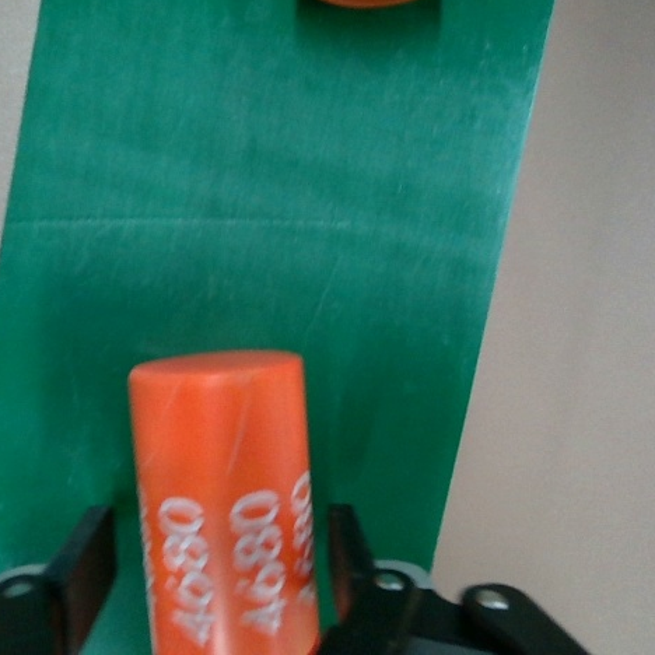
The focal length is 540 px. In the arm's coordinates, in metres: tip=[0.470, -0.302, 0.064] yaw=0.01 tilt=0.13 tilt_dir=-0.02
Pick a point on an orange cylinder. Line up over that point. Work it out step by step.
Orange cylinder: at (220, 501)
Going straight down, the gripper lands at: (222, 530)
Offset right in the picture: about -0.003 m
Offset up in the picture: about 0.027 m
Picture right, in the arm's axes = (cos(yaw), sin(yaw)) = (cos(0.01), sin(0.01)) = (1.000, 0.010)
Picture up, in the arm's axes = (-sin(yaw), cos(yaw)) = (-0.010, 1.000)
Move = offset right * picture right + offset up * picture up = -0.003 * (1.000, 0.010) + 0.027 * (-0.010, 1.000) = (-0.003, 0.027) m
New position = tip + move = (0.470, -0.302) + (-0.003, 0.027) = (0.467, -0.275) m
Length of the move = sqrt((-0.003)^2 + 0.027^2) = 0.027 m
Lined up before the move (within 0.02 m)? 0.027 >= 0.02, so no
